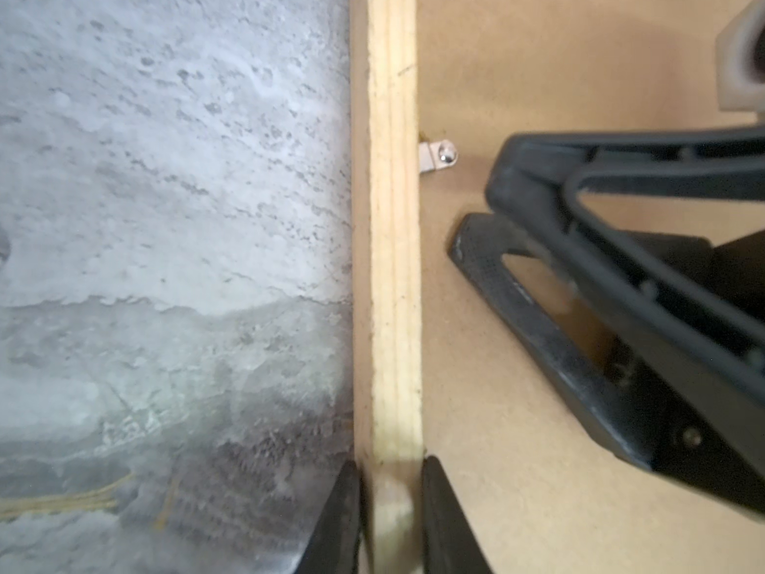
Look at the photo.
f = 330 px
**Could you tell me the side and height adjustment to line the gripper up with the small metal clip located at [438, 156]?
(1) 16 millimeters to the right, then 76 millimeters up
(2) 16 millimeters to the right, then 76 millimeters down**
(1)

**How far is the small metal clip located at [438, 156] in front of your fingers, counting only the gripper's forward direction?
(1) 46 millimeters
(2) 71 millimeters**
(1)

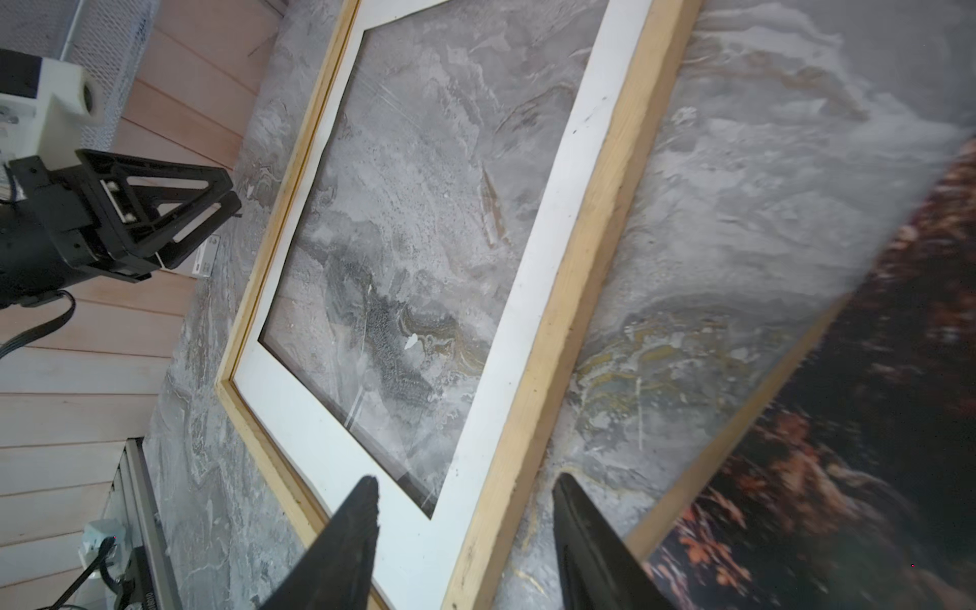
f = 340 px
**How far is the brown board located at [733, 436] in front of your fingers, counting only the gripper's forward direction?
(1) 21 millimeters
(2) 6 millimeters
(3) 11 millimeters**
(1)

